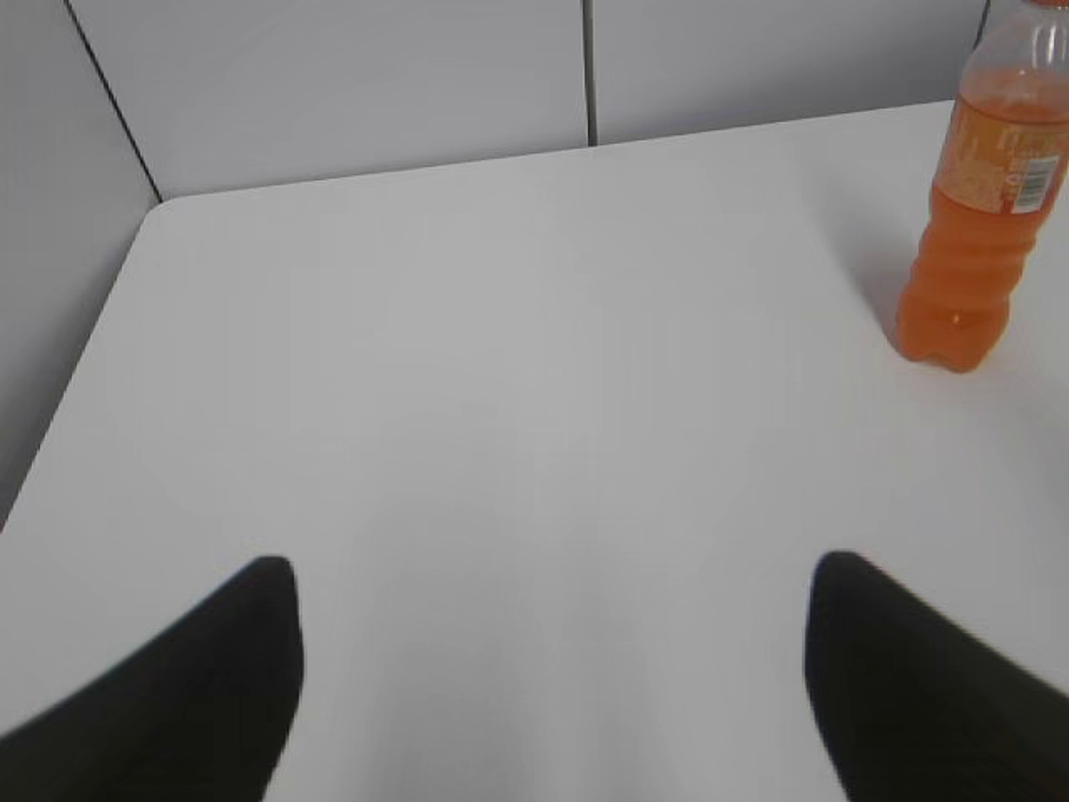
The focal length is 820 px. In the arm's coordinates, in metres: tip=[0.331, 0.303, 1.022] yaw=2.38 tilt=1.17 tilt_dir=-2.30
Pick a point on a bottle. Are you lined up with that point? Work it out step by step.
Bottle: pixel (1004, 162)
Going straight down, the gripper lands: below the image
Offset right in the image ≈ 0.221 m
Offset up in the image ≈ 0.305 m
Image right, in the arm's axes = (cos(yaw), sin(yaw)) = (cos(2.38), sin(2.38)) = (-0.724, 0.690)
Image up, in the arm's axes = (-sin(yaw), cos(yaw)) = (-0.690, -0.724)
Move = offset right * image right + offset up * image up = 0.221 * (-0.724, 0.690) + 0.305 * (-0.690, -0.724) = (-0.370, -0.068) m
Target = tip + move = (0.331, 0.303) + (-0.370, -0.068) = (-0.039, 0.235) m
Distance to move = sqrt((-0.370)^2 + (-0.068)^2) = 0.376 m
Lined up (within 0.02 m)? 0.376 >= 0.02, so no
